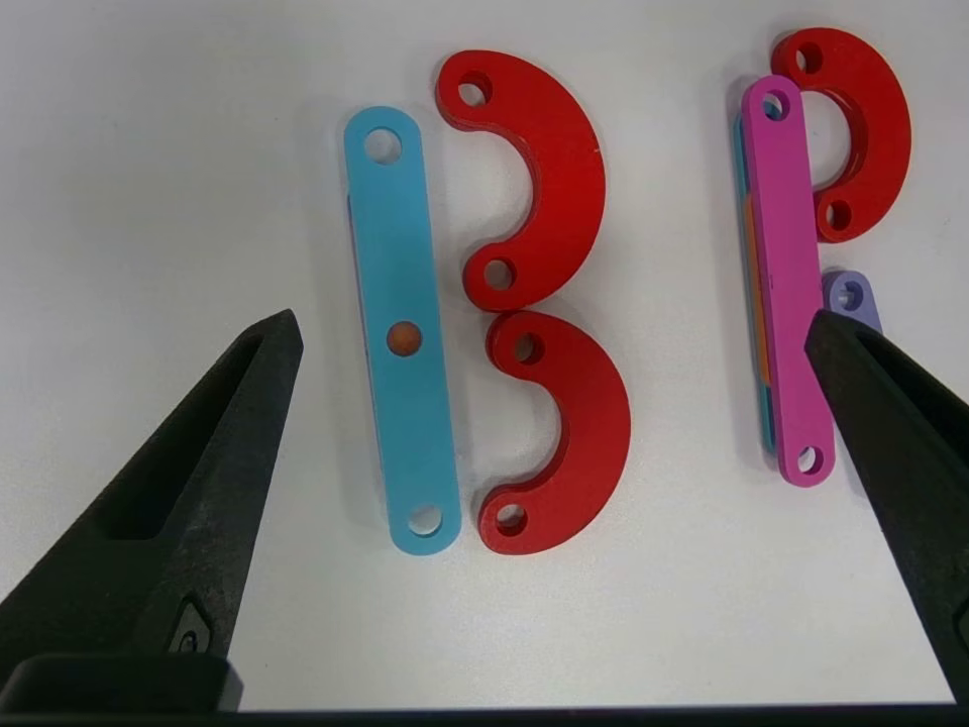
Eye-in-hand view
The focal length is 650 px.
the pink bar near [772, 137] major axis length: 13.0 cm.
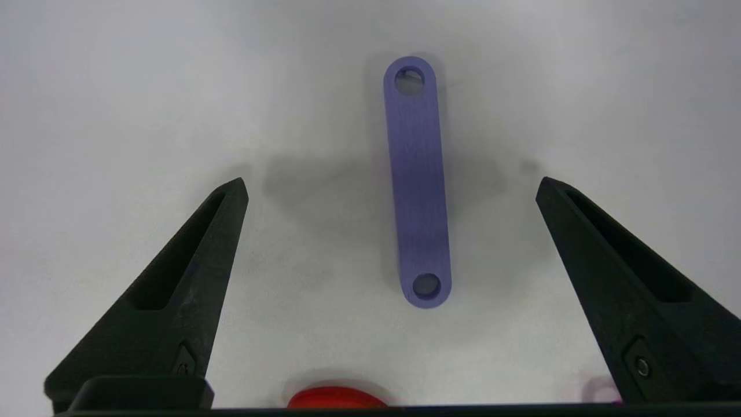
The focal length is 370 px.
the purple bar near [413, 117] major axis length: 8.7 cm.
